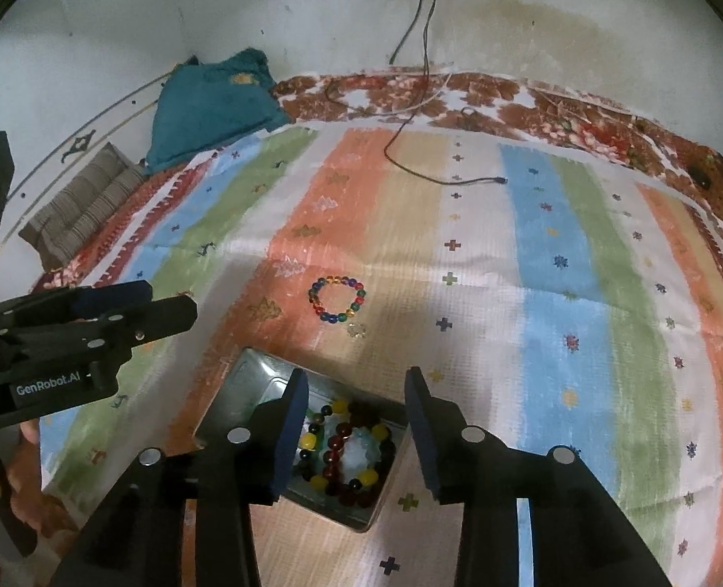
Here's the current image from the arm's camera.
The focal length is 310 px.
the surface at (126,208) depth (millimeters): 560
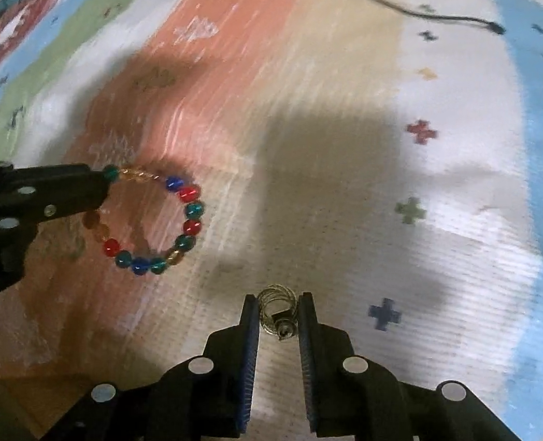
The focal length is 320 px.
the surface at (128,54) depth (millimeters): 229
